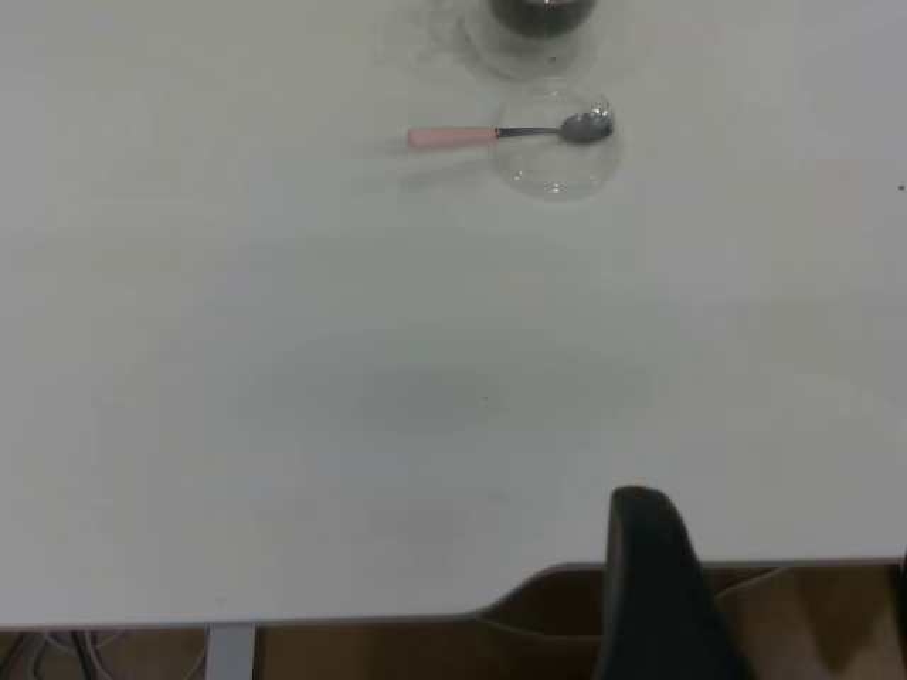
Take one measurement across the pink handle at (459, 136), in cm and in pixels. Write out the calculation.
Actual size ~ 5.9 cm
Edge pixels: (407, 138), (496, 135)
Size in the image = sqrt((496 - 407)**2 + (138 - 135)**2) = 89 px
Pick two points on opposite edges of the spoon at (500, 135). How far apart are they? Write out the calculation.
Actual size ~ 13.4 cm
Edge pixels: (414, 147), (613, 120)
Size in the image = sqrt((613 - 414)**2 + (147 - 120)**2) = 201 px
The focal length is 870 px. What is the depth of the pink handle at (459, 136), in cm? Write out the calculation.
Distance from the camera = focal length * actual size / size in the image = 870 * 5.9 / 89 = 57.7 cm
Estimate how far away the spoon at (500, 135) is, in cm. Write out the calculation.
Distance from the camera = focal length * actual size / size in the image = 870 * 13.4 / 201 = 58.0 cm
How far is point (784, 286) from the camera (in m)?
0.542
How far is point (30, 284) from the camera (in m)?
0.520
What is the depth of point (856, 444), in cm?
50.1
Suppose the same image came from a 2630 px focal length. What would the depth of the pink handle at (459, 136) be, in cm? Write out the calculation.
Distance from the camera = focal length * actual size / size in the image = 2630 * 5.9 / 89 = 174.3 cm
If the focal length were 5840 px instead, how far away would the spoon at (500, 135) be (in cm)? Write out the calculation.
Distance from the camera = focal length * actual size / size in the image = 5840 * 13.4 / 201 = 389.3 cm
